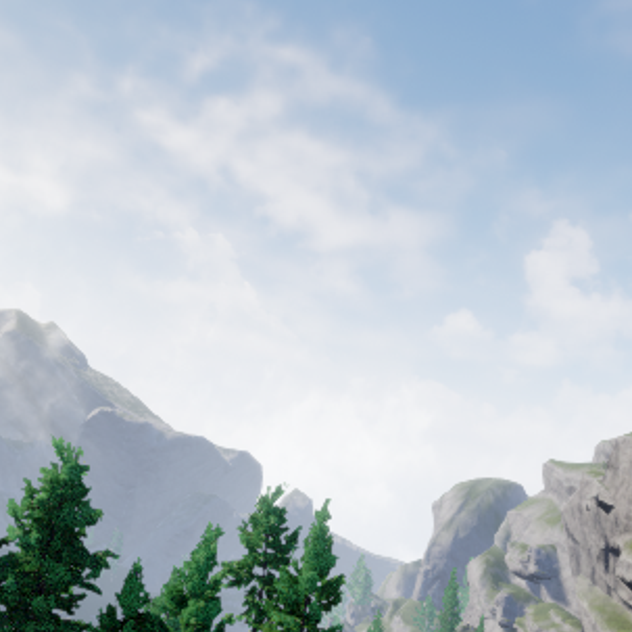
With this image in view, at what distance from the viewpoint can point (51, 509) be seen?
2579 centimetres

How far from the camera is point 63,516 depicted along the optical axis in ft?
83.1

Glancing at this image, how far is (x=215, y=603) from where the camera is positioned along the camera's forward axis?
23.0 metres

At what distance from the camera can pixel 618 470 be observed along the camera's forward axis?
262ft

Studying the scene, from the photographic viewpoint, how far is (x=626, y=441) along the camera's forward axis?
7901cm

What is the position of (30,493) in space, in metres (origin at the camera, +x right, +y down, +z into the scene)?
(-12.20, 7.74, 26.50)

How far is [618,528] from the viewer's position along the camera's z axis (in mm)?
79919

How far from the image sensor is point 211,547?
24.3 m

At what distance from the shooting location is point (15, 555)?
25.0 m

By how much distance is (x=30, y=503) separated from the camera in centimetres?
2662
